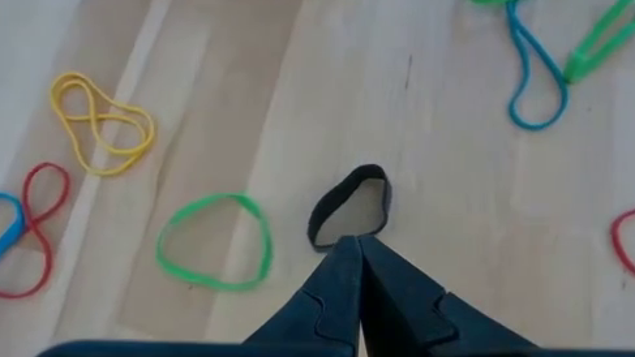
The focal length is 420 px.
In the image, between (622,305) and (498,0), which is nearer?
(622,305)

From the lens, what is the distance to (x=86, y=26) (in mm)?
262

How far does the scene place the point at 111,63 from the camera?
255mm

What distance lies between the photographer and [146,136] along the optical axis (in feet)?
0.795

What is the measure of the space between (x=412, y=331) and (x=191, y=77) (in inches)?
8.88

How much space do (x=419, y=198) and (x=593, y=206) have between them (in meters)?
0.091

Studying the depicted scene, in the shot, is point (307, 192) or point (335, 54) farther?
point (335, 54)

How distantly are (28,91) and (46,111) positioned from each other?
1.9cm

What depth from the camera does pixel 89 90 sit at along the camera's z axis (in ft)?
0.821

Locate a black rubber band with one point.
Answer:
(352,201)

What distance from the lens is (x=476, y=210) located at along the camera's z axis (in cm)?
22.6

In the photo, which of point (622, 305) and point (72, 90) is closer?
point (622, 305)

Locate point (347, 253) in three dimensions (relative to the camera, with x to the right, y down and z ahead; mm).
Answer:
(6, 16, 91)

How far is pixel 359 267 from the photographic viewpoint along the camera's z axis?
8.4 cm

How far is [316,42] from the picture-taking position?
0.834ft

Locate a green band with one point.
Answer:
(217,241)

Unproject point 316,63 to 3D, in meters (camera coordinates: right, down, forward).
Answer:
(-0.001, -0.068, 0.251)

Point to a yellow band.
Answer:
(102, 121)

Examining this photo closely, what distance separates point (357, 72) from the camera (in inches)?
9.77

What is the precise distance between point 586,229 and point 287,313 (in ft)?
0.697
